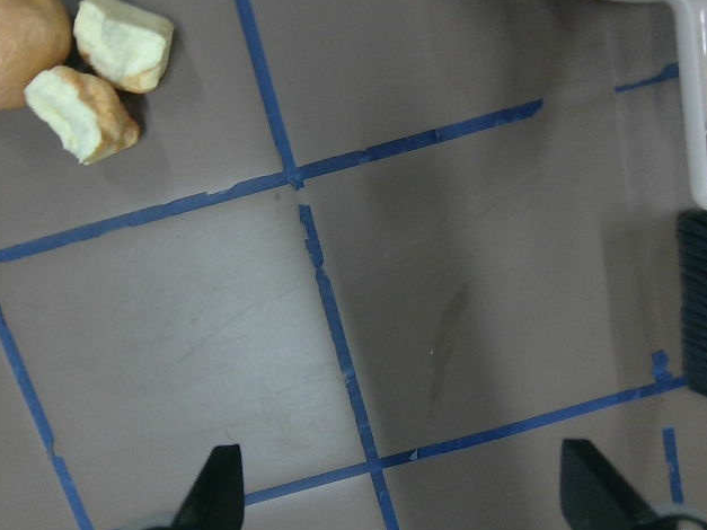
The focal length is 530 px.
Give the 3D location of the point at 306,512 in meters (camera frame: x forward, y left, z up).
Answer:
(0.451, 0.040, -0.212)

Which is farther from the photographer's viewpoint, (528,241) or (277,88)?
(528,241)

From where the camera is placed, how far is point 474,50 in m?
0.358

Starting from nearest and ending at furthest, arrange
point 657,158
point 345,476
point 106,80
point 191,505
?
point 191,505 < point 106,80 < point 657,158 < point 345,476

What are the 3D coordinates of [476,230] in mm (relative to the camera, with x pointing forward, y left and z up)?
(393, -92, 26)

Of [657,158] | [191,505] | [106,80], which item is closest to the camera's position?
[191,505]

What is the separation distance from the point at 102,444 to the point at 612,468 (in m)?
0.417

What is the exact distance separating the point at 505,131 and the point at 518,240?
8.2 cm

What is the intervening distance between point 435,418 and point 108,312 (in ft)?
0.888

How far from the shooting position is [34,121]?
36.0cm

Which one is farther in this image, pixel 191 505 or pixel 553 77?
pixel 553 77

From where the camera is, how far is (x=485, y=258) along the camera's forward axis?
0.400m

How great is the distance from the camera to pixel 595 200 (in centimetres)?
39.1

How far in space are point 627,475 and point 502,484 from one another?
11.3 cm

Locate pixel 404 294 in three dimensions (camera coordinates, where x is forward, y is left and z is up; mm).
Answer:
(405, -39, -23)

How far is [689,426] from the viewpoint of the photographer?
1.477 feet

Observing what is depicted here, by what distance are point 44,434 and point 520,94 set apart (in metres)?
0.447

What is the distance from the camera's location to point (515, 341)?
42.0cm

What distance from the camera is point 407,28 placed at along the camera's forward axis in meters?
0.352

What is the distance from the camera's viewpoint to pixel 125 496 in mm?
441

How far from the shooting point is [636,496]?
0.107m

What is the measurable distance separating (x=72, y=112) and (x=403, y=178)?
0.714 feet

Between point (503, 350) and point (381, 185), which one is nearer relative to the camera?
point (381, 185)
